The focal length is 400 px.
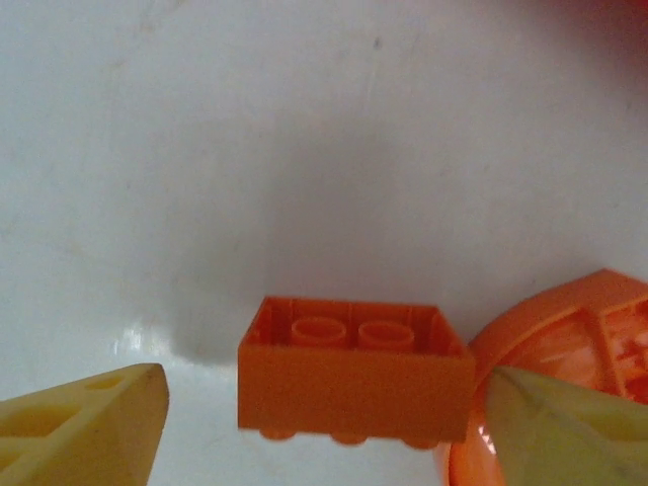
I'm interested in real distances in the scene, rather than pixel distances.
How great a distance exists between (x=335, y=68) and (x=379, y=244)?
0.046 meters

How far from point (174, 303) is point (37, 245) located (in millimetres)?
41

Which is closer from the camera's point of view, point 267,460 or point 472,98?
point 472,98

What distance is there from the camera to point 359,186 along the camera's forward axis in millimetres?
103

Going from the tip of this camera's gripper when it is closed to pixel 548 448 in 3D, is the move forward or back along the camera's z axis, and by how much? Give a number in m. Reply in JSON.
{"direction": "back", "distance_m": 0.024}

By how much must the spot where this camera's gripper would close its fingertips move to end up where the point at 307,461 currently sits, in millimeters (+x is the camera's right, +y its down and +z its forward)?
(-6, 32, 25)

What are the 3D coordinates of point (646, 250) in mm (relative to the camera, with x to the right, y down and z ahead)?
(85, 2, 103)

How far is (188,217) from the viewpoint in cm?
10.6

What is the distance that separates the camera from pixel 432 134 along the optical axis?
99mm

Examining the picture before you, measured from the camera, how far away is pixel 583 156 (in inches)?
3.90

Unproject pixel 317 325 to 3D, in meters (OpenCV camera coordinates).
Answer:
(-0.001, 0.019, 0.090)

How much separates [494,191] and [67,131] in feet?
0.367

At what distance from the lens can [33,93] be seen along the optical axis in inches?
3.98

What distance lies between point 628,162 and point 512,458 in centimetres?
7.7

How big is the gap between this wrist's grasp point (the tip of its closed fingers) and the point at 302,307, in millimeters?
22

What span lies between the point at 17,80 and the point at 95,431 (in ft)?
0.295

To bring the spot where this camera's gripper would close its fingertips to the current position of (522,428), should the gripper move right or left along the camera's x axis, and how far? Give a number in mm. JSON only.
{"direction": "right", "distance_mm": 39}

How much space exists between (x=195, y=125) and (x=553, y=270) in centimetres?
10.1

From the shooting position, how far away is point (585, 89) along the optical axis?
0.315 feet

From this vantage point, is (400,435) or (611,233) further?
(611,233)

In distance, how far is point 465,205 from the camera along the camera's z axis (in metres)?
0.103

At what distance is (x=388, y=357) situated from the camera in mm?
78

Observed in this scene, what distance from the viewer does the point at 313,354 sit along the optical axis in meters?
0.079

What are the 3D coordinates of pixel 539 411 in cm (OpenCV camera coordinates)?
(4.0, 3.1, 7.3)
